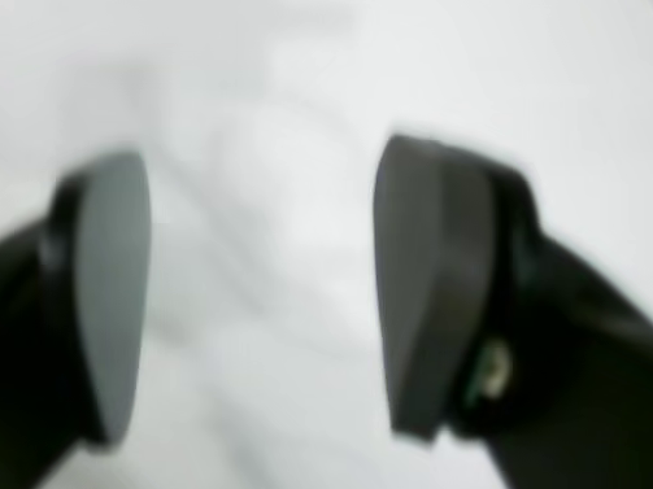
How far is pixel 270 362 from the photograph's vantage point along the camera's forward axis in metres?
0.366

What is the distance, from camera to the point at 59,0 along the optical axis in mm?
319

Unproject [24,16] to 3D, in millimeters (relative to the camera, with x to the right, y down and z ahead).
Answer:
(-143, -107, 321)

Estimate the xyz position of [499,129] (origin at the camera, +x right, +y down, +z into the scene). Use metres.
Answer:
(0.077, -0.052, 0.325)

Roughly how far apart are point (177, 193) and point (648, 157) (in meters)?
0.218

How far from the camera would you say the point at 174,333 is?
1.199 feet

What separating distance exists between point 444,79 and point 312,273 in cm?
11.1

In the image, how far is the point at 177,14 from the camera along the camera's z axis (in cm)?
31.9

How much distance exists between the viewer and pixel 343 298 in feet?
1.158

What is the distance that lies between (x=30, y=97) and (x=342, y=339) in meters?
0.194

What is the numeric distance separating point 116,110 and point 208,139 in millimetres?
46

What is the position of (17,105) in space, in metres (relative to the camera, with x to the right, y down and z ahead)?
(-0.151, -0.068, 0.333)

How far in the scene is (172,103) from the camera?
33.1 centimetres

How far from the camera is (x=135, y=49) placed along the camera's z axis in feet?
1.066

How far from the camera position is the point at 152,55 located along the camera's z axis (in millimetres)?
325

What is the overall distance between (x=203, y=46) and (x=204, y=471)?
22.5 centimetres

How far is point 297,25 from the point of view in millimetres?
318

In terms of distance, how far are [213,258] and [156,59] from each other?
0.100 meters
